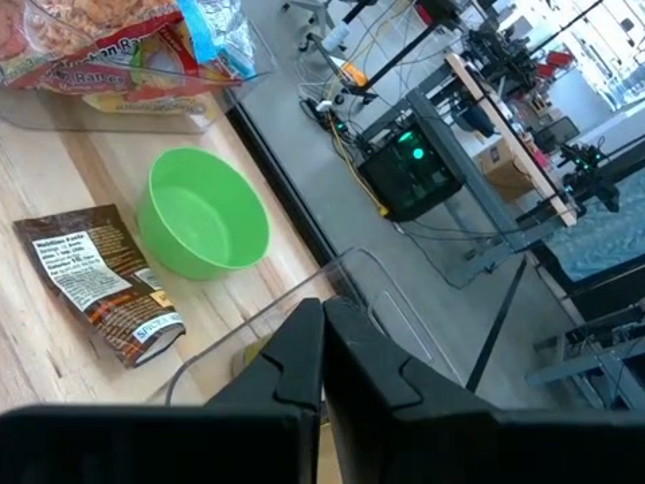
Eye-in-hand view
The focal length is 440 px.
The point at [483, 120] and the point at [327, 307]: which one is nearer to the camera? the point at [327, 307]
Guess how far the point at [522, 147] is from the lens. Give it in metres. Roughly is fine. 2.8 m
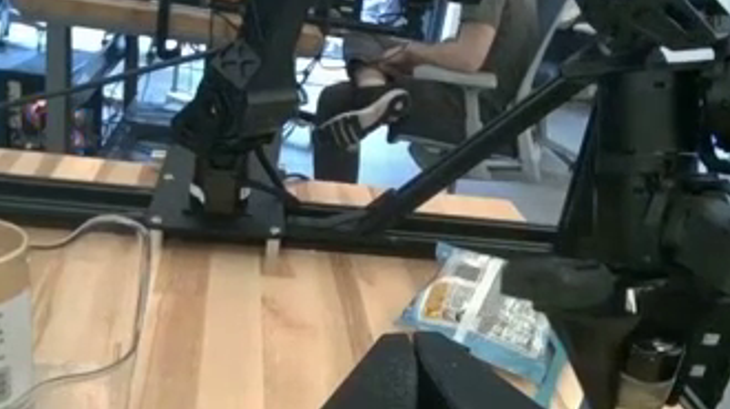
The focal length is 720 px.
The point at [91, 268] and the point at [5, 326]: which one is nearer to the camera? the point at [5, 326]
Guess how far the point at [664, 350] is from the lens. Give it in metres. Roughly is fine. 0.4 m
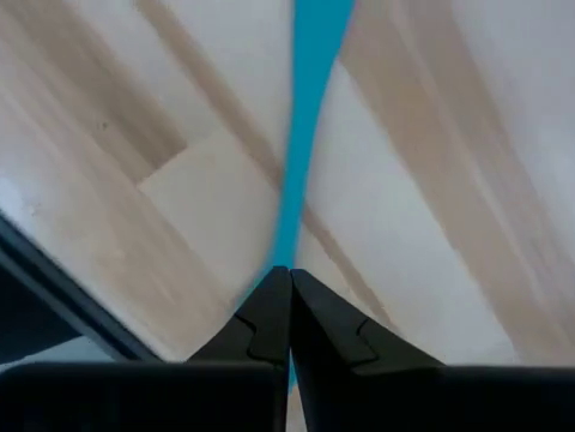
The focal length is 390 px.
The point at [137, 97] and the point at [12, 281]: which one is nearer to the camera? the point at [137, 97]
